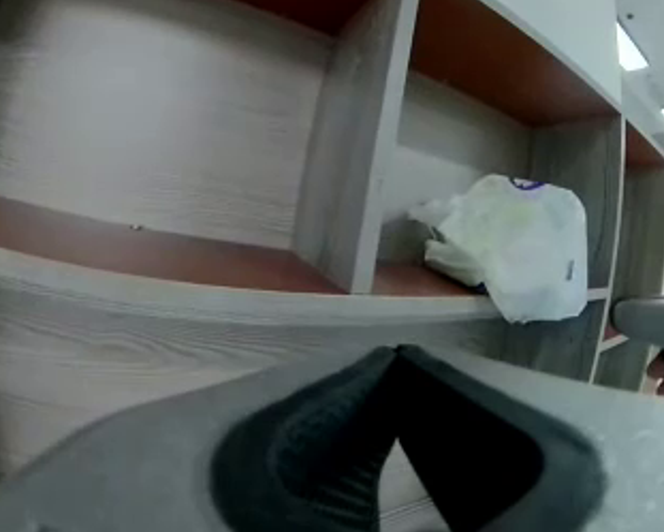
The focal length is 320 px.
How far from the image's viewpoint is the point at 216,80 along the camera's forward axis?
235mm

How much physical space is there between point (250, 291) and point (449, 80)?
0.298 metres

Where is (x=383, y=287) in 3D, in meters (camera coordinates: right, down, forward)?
(0.030, 0.013, 0.194)

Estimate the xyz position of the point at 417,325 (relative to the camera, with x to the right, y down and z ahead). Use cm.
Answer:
(9.1, 6.8, 35.0)

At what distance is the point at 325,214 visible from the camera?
21.1 centimetres

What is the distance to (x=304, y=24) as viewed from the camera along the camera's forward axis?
0.244 m

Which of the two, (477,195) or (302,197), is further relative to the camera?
(302,197)

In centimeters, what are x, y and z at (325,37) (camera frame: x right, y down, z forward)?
(-1.4, -21.0, 25.4)

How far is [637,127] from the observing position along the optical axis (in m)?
0.263

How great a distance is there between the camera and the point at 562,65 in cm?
20.0

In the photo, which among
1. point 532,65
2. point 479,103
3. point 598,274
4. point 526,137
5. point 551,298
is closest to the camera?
point 551,298

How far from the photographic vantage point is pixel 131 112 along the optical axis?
0.725 ft

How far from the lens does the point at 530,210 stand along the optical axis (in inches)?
7.10

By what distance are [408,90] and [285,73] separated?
129 mm

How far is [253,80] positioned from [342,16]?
0.308 ft

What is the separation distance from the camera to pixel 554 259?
17.8 centimetres

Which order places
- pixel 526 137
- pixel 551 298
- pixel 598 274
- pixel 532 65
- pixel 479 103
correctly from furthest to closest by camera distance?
pixel 526 137
pixel 479 103
pixel 598 274
pixel 532 65
pixel 551 298

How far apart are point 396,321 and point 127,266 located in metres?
0.252

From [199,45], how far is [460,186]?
298mm

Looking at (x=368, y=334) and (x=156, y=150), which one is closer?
(x=156, y=150)

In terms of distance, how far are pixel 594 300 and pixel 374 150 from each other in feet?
1.041

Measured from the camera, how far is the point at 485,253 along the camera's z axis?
0.191m

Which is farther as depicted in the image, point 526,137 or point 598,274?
point 526,137
